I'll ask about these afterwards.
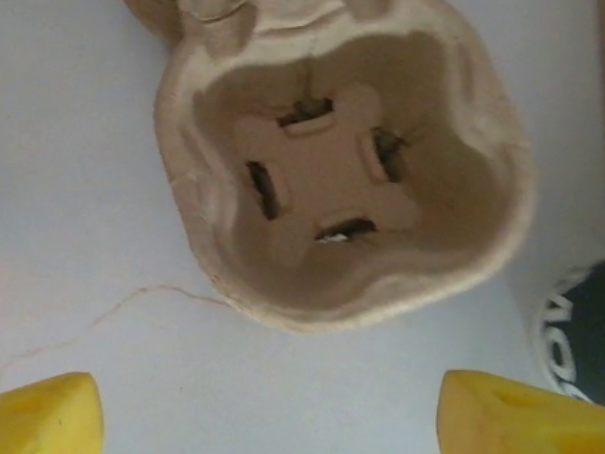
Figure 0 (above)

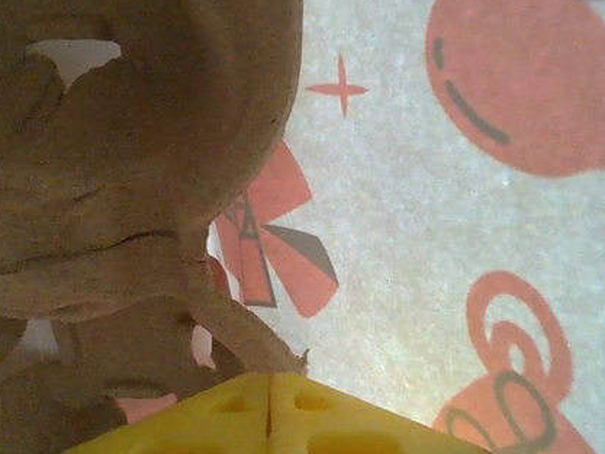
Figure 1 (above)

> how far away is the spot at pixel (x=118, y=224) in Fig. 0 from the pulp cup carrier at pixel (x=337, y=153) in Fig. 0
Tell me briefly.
About 96 mm.
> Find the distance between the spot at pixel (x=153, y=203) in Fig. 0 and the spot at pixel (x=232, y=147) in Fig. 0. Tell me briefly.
About 56 mm, straight-line.
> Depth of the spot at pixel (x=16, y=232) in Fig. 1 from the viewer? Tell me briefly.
Approximately 98 mm.
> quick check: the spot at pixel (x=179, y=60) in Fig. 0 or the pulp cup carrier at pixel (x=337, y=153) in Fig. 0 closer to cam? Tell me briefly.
The spot at pixel (x=179, y=60) in Fig. 0 is closest.
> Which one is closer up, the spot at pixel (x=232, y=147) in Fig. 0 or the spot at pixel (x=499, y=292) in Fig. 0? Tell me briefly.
The nearer one is the spot at pixel (x=232, y=147) in Fig. 0.
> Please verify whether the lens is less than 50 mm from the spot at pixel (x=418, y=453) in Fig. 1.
No
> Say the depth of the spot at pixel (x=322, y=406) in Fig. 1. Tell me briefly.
The camera is 81 mm from the spot at pixel (x=322, y=406) in Fig. 1.
